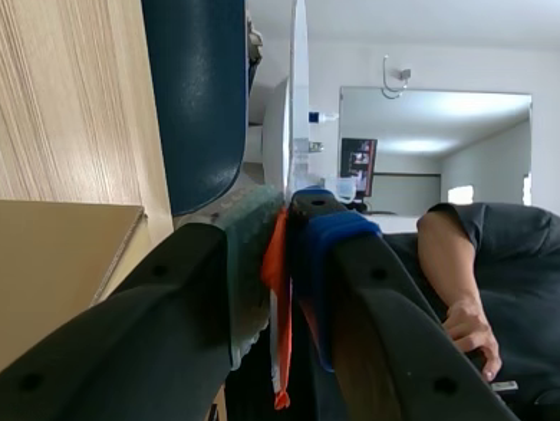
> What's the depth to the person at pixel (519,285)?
97.2 cm
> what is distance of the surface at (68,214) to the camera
21.7 cm
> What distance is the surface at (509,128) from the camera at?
255.4 cm
